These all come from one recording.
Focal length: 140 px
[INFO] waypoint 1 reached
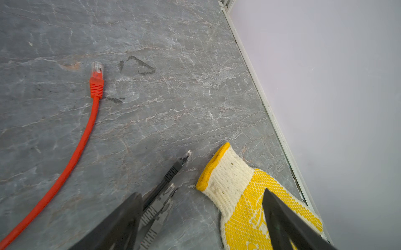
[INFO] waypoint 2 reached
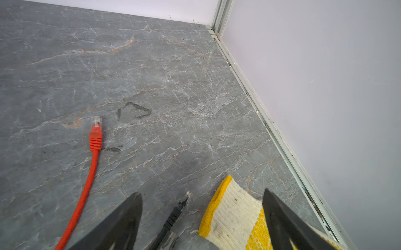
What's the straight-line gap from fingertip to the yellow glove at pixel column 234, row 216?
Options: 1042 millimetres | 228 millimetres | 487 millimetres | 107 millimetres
107 millimetres
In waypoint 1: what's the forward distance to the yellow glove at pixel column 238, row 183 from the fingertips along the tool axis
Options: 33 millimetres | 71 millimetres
71 millimetres
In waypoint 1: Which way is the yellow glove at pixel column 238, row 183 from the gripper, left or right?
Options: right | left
right
